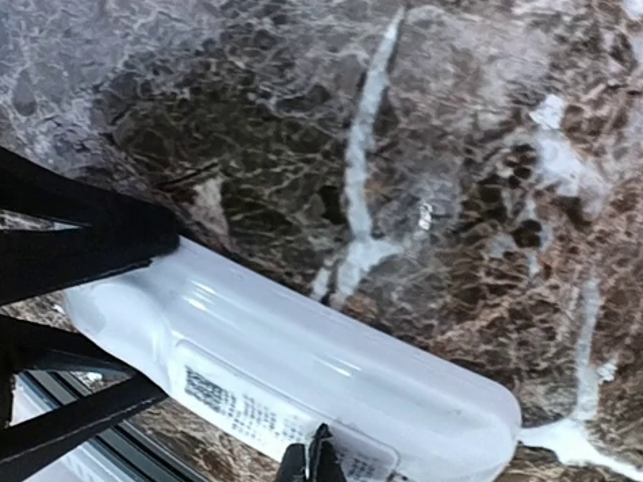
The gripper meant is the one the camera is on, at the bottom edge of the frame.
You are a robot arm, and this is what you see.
Q1. Teleop check — nudging the hand 0.02 metres forward, would it still be short of the printed label? Write 1 for yes and 0 for no.
A1. 0

Q2. What is the two-direction offset between the gripper axis and the printed label? No need to be exact.
A2. left 0.01 metres, then up 0.01 metres

